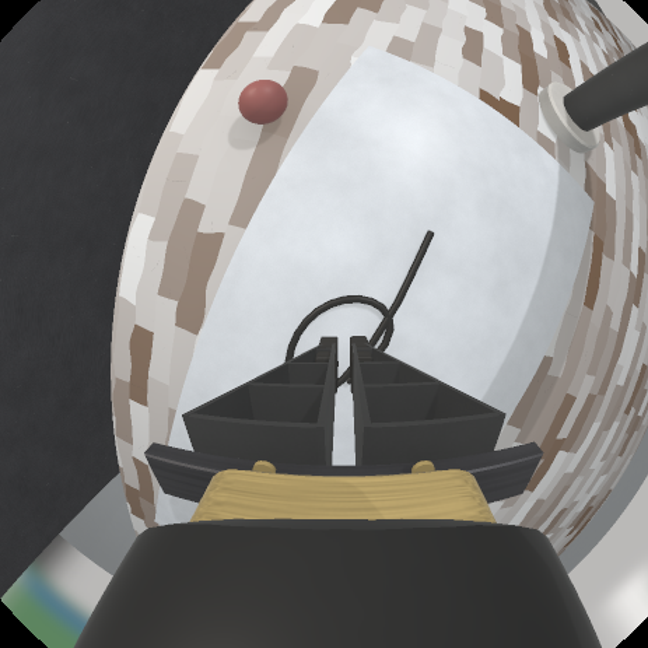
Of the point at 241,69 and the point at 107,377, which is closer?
the point at 241,69

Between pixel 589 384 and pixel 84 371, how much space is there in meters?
0.88

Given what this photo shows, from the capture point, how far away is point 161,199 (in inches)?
7.64

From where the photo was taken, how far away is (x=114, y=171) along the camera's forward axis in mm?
352

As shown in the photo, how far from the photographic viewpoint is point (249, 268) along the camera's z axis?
0.20 meters

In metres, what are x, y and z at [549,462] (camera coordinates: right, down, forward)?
(0.282, 0.177, 0.223)

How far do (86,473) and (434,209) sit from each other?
34.98 inches

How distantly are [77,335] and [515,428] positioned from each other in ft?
2.41

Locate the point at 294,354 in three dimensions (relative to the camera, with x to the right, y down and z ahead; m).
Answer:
(-0.023, 0.024, 0.209)

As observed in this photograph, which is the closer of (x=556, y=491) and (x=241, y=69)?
(x=241, y=69)

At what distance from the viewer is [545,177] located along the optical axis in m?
0.17

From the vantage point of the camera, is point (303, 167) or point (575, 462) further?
point (575, 462)

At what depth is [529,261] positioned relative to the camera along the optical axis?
18.7 centimetres

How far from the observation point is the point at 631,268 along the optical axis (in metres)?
0.18

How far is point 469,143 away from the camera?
172 mm

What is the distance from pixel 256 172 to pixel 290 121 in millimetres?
55

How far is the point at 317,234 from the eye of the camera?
19.3cm
